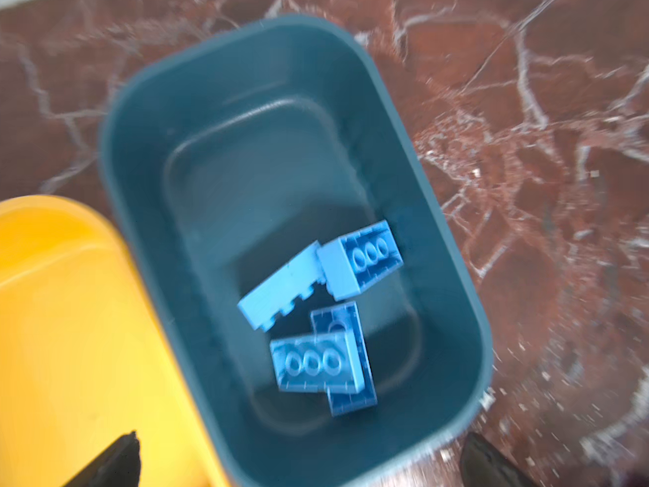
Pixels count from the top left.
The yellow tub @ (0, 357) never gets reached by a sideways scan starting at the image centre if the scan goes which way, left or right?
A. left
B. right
B.

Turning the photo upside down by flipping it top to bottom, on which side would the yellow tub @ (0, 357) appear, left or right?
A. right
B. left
B.

